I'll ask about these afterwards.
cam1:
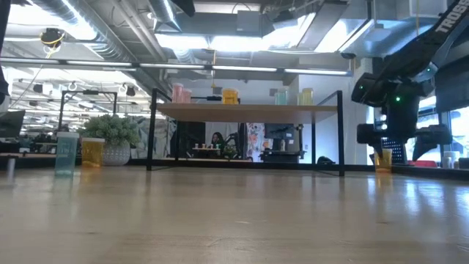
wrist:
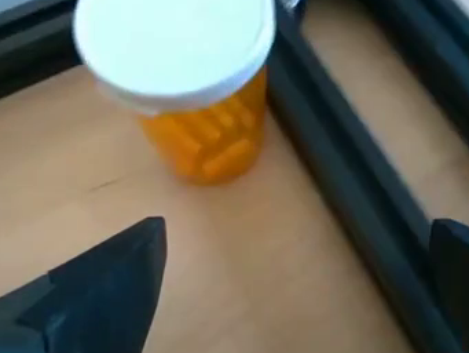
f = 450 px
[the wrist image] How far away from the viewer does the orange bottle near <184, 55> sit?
95 mm

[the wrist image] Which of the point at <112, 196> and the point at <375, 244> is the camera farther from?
the point at <112, 196>

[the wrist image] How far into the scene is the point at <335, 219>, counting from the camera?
146 mm

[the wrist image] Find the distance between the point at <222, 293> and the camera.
142 mm

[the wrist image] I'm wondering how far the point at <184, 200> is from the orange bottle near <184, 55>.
68 mm

